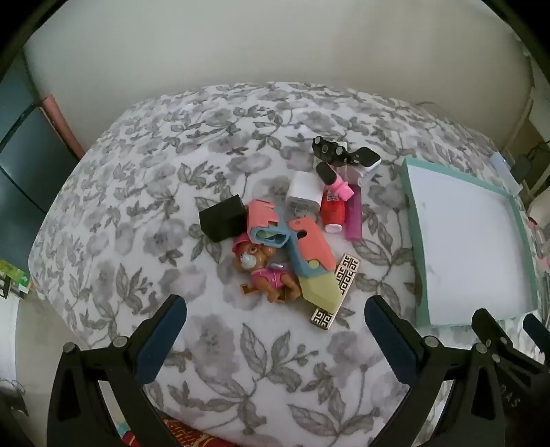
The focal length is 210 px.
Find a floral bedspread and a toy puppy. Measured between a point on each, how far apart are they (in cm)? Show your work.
Floral bedspread: at (251, 374), depth ≈ 17.8 cm
Toy puppy: at (251, 257), depth ≈ 20.3 cm
Difference in the image plane ≈ 11.8 cm
Depth difference = 20.3 - 17.8 = 2.5 cm
Straight-line distance = √(difference in the image plane² + depth difference²) = √(11.8² + 2.5²) = 12.1 cm
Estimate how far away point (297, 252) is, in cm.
21.0
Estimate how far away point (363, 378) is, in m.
0.164
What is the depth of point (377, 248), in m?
0.228
